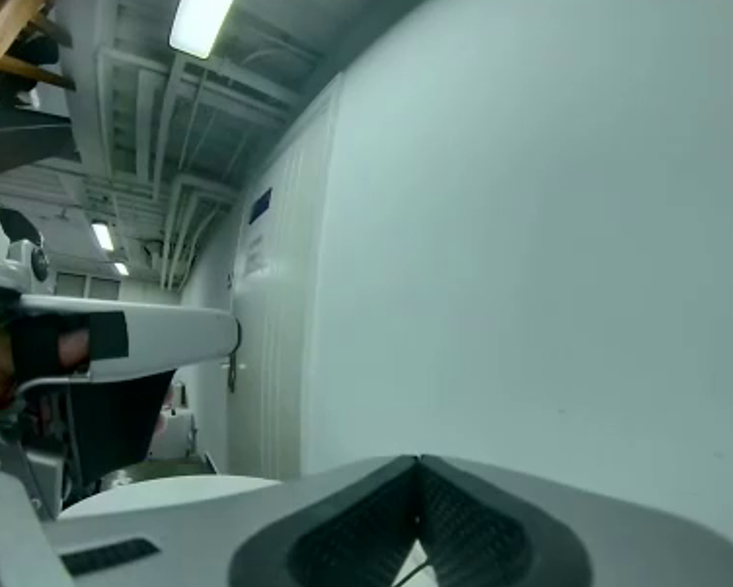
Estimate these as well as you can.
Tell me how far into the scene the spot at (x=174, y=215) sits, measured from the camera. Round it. about 205 cm
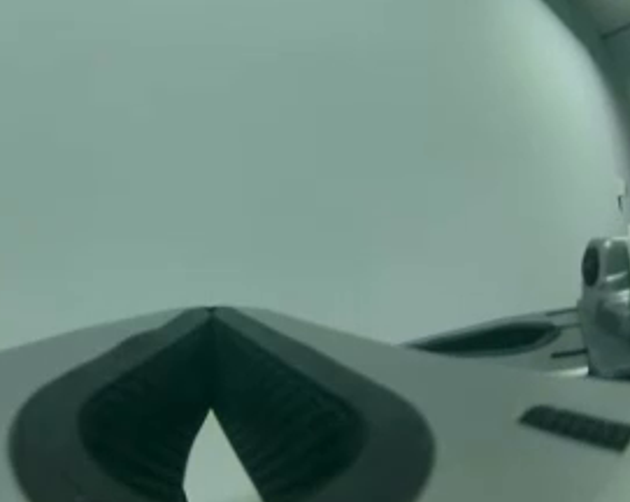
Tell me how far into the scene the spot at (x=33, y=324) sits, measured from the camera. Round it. about 25 cm
